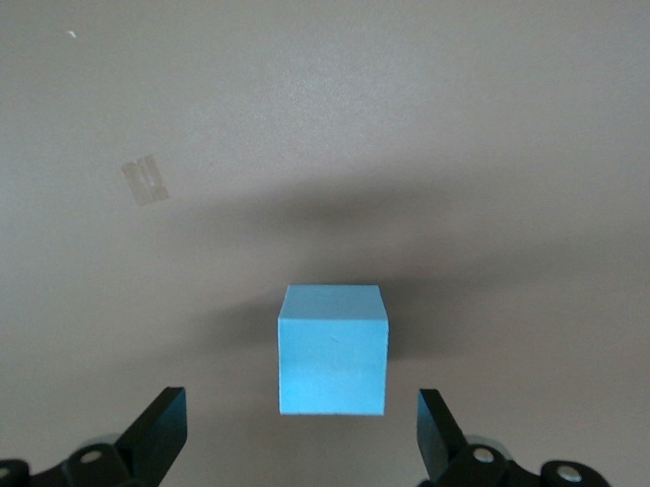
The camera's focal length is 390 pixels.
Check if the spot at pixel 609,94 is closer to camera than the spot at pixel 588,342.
Yes.
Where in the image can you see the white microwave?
I can't see the white microwave here.
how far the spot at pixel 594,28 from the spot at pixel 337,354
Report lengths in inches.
About 9.0 inches.
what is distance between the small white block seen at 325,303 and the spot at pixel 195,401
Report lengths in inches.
I don't see a small white block.
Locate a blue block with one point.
334,350
